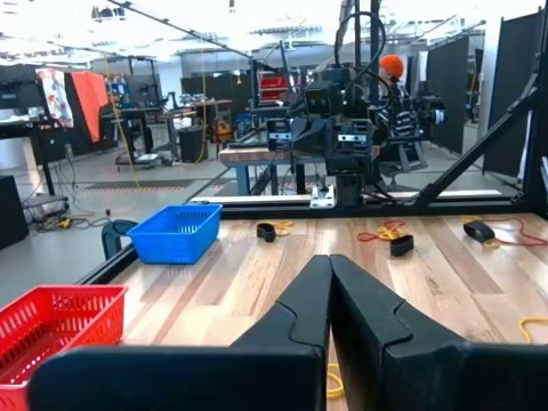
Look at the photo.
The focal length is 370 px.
Prompt: The red basket at [61, 317] closer than 85 cm to the fingertips? Yes or no?
Response: yes

